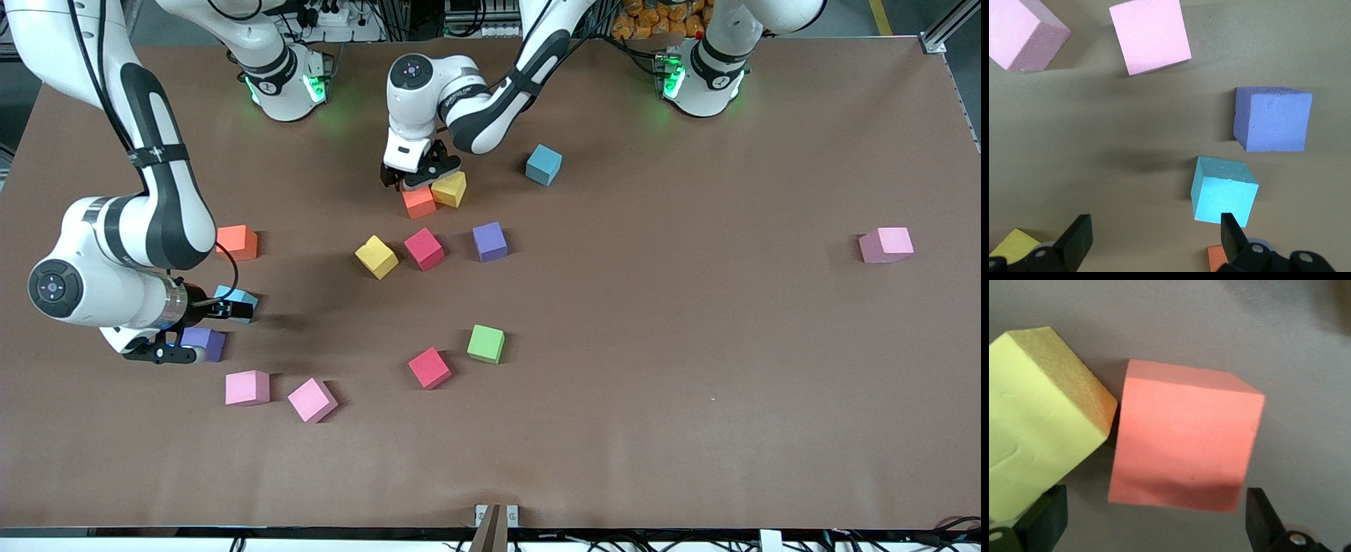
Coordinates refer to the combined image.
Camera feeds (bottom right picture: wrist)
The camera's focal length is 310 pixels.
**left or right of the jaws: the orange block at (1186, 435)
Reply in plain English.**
In the photo, the orange block at (1186, 435) is found to the right of the gripper.

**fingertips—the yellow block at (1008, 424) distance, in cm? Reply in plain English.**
Distance from the claw tips to the yellow block at (1008, 424) is estimated at 8.6 centimetres.

